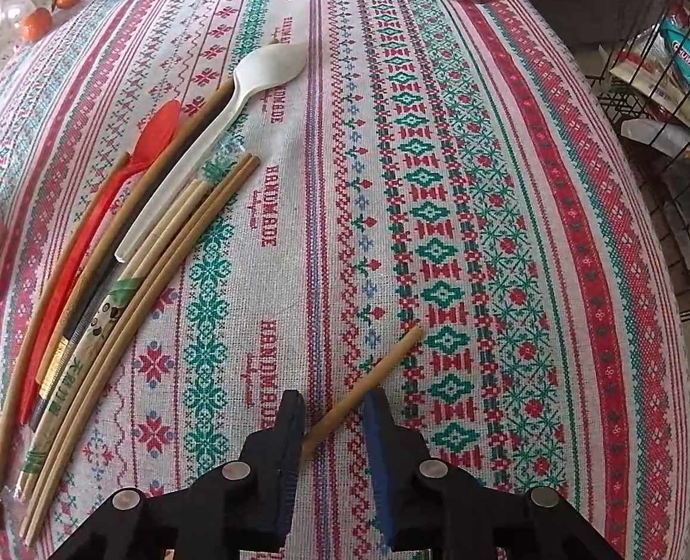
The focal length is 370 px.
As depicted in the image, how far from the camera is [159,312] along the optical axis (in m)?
0.137

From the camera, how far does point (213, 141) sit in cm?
16.4

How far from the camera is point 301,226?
0.485 ft

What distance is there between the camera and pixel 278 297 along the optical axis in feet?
0.450

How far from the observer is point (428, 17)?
20.1 cm

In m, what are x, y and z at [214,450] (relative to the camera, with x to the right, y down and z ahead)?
(-0.048, 0.062, 0.117)

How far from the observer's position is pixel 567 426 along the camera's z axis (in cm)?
11.0

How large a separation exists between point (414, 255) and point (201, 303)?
0.086 m

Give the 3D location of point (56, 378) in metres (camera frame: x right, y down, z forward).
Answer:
(-0.131, 0.042, 0.123)

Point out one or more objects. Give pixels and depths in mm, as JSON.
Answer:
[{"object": "lone wooden chopstick", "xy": [373, 378], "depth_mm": 124}, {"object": "tablecloth", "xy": [452, 156], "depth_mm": 157}]

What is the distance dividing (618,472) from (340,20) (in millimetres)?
290

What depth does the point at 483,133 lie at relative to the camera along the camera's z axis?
0.162 m

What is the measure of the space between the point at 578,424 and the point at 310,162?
15.7cm

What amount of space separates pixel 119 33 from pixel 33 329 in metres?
0.262

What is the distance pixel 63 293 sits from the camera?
13.7cm

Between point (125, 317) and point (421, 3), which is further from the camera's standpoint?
point (421, 3)

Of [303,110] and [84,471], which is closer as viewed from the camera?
[84,471]

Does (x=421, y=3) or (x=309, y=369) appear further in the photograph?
(x=421, y=3)
